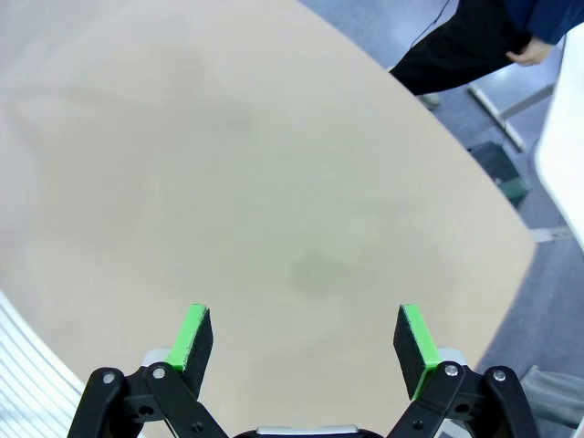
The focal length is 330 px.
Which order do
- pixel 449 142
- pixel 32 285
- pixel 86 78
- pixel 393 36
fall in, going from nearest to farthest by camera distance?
pixel 32 285 < pixel 86 78 < pixel 449 142 < pixel 393 36

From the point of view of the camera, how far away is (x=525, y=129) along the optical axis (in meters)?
1.671

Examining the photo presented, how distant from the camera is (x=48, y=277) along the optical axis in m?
0.322

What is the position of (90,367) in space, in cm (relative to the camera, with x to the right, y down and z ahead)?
(-24.5, 16.9, 32.0)

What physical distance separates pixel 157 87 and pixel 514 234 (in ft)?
1.908

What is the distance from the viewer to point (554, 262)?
1.601m

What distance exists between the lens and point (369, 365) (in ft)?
1.277

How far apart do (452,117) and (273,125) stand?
4.926 ft

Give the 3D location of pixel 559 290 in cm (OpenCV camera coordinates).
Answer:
(169.2, 40.8, 159.1)

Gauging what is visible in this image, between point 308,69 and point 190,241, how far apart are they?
27.6cm

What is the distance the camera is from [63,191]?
0.337 metres

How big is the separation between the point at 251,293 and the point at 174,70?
0.301m

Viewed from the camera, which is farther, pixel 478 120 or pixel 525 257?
pixel 478 120

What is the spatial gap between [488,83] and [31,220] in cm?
218.8

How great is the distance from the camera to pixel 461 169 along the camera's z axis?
455mm

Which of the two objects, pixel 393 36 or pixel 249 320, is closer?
pixel 249 320

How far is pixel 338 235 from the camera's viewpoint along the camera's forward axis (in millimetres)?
401

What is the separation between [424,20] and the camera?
1629 mm

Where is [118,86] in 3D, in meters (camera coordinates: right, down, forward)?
(-0.231, -0.184, 0.364)

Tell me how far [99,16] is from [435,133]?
546mm

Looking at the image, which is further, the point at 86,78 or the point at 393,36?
the point at 393,36

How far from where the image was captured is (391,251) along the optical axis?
41.2 cm

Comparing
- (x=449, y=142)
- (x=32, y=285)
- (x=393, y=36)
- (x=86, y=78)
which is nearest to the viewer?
(x=32, y=285)
